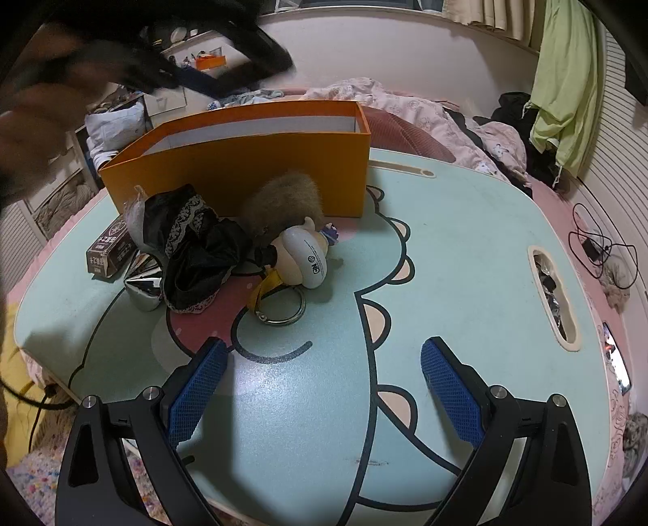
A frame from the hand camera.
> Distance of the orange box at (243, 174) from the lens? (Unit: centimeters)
16.3
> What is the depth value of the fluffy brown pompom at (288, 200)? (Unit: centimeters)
15.1
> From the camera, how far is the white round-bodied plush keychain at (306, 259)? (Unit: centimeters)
13.0
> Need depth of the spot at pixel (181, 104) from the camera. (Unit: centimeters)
88.7
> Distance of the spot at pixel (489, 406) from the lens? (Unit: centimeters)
5.8
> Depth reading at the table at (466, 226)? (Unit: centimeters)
18.3
